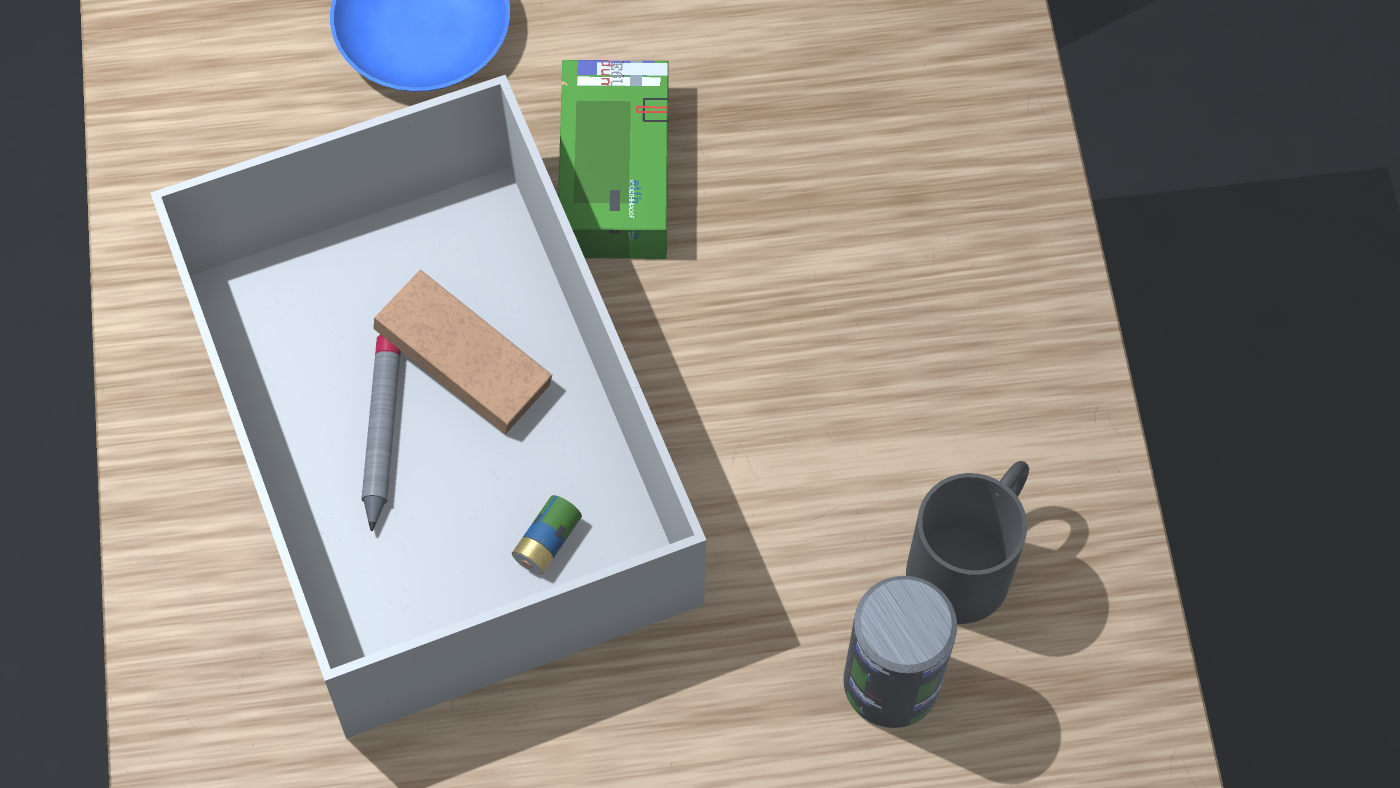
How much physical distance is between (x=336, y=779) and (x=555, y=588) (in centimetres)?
21.2

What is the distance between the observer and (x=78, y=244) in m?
2.690

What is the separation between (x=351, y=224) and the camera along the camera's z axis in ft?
6.274

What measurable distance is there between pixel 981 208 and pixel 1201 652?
755 mm

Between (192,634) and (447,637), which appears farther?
(192,634)

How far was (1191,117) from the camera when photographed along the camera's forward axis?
276.9cm

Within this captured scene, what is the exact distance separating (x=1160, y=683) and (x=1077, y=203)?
376 millimetres

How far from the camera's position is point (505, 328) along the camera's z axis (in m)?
1.877

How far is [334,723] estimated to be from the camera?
175.3 cm

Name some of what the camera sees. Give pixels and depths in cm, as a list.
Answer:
- battery (546, 534): 178.2 cm
- box (462, 351): 183.4 cm

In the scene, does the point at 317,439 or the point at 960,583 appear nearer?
the point at 960,583

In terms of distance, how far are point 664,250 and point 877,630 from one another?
37.6 cm

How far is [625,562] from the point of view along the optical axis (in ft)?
5.499

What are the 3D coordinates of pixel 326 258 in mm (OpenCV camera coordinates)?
(-273, -99, 1900)

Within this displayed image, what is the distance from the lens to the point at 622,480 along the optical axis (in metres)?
1.828

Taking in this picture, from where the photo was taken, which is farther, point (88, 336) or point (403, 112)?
point (88, 336)

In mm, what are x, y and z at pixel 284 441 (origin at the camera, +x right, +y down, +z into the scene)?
(-294, 34, 1838)

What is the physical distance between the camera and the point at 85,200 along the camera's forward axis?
271.2 centimetres
